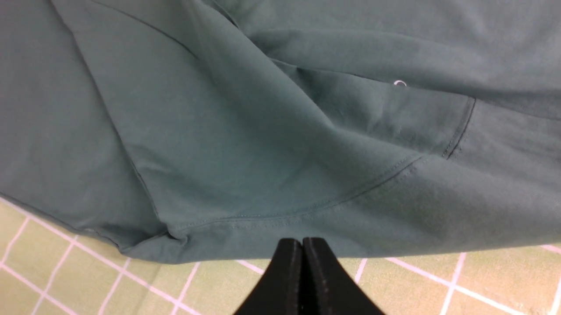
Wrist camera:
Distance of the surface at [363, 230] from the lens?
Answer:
It's roughly 24.2 centimetres from the lens.
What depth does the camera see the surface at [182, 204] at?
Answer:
27.5 centimetres or so.
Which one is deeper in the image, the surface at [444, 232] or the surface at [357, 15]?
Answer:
The more distant is the surface at [357, 15].
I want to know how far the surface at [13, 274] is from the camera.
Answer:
It's about 30.1 centimetres away.
